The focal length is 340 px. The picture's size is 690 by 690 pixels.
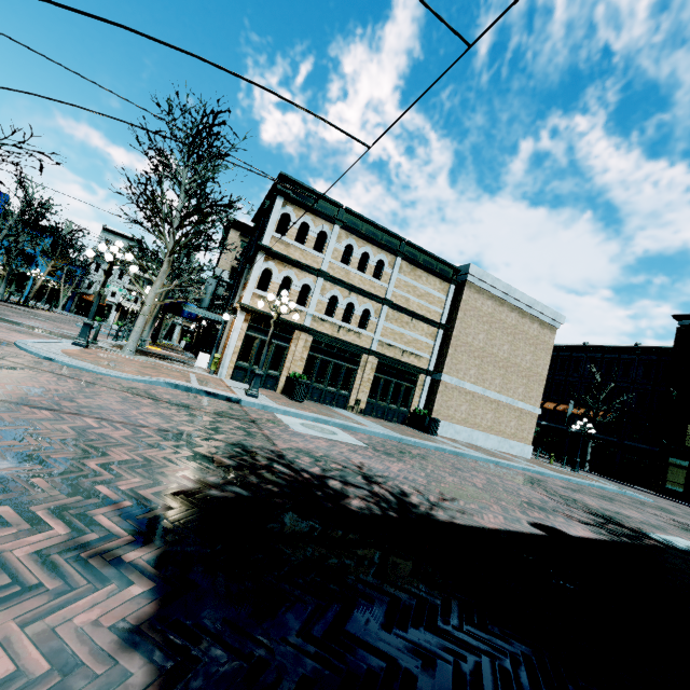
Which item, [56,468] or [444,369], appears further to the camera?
[444,369]

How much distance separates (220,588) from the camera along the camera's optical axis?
6.67 ft

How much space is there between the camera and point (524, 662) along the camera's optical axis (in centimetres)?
217

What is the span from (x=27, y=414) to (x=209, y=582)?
11.5 feet

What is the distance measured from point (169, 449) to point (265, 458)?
4.39ft

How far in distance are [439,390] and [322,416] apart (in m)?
10.9

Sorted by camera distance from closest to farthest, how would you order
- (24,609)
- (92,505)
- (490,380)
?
(24,609), (92,505), (490,380)

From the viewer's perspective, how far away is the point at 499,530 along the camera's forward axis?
488 centimetres

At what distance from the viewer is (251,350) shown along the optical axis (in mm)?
15938

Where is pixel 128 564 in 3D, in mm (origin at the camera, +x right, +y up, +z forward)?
(-1257, -1276, 2006)

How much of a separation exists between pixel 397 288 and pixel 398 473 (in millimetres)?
13612

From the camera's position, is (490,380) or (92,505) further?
(490,380)

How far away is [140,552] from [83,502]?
2.43ft

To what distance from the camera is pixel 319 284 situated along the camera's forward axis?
55.3ft

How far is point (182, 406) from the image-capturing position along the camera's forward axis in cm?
702

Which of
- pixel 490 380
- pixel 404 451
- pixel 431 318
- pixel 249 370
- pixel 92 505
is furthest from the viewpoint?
pixel 490 380

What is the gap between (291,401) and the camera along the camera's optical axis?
13.9m

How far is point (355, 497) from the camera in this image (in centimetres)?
446

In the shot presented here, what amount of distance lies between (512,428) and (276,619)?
24.6m

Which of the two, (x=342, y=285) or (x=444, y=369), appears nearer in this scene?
(x=342, y=285)

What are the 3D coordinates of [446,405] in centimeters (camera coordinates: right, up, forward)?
(612, -366, 2072)

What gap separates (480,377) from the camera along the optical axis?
21.8 m

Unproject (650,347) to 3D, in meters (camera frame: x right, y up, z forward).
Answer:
(30.12, -0.27, 34.00)
